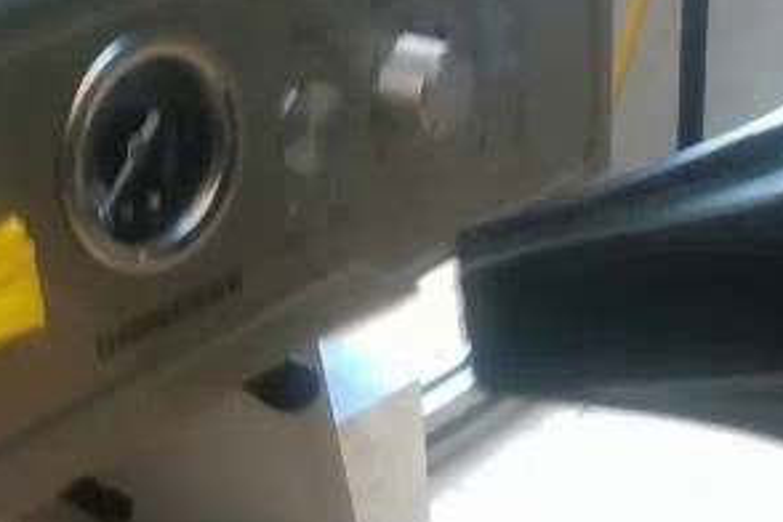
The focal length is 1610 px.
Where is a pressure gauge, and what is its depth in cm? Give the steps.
Location: (153, 121)
Edge pixels: (144, 271), (155, 40)
Apparent span = √((155 − 144)² + (271 − 40)²) = 231 px
Physical span ≈ 4.4 cm
Distance from the camera = focal length × physical span ÷ apparent span = 1610 × 4.4 ÷ 231 = 30.7 cm
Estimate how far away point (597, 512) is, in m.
0.670
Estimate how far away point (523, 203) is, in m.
0.399
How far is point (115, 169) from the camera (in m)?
0.298
